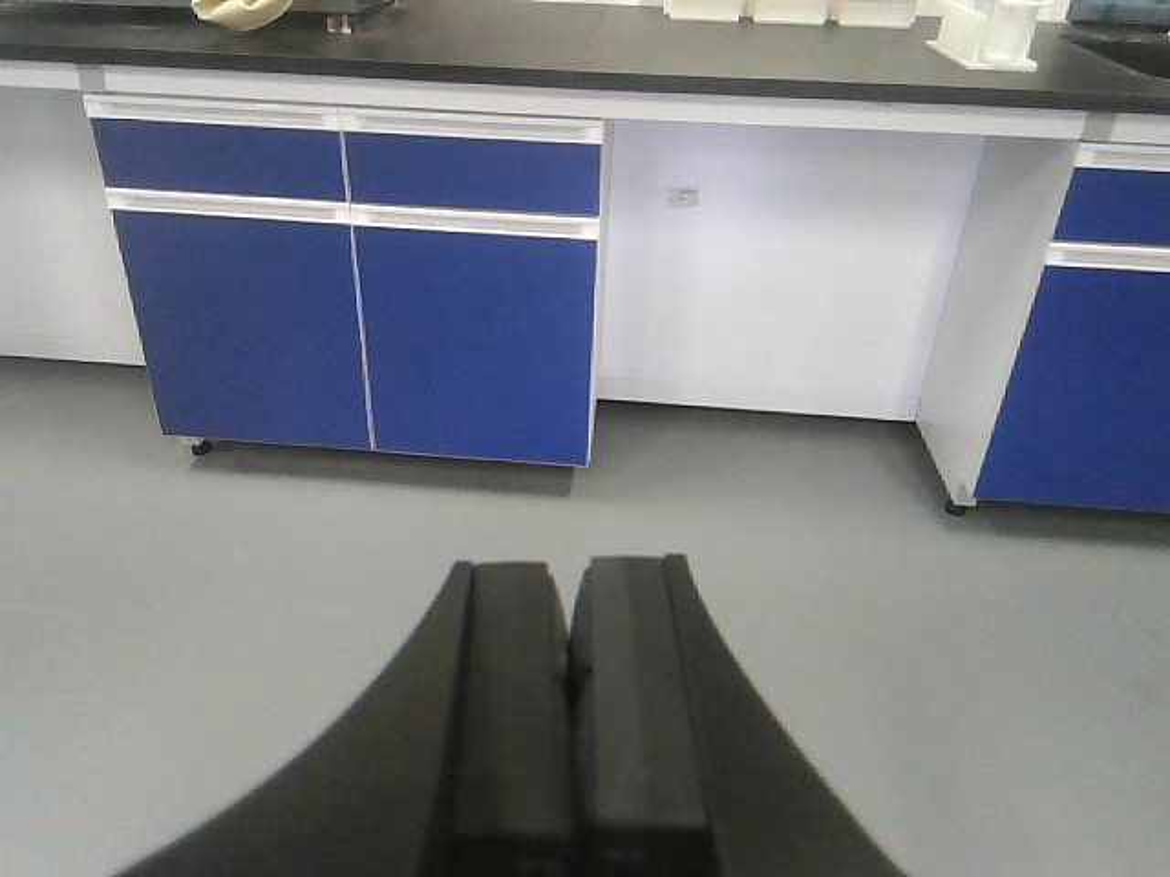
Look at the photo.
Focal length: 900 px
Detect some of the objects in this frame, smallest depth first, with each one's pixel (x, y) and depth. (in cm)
- blue cabinet: [1084, 413]; 143.3 cm
- blue cabinet: [479, 346]; 148.6 cm
- blue cabinet: [249, 327]; 150.0 cm
- white wall outlet: [682, 196]; 168.6 cm

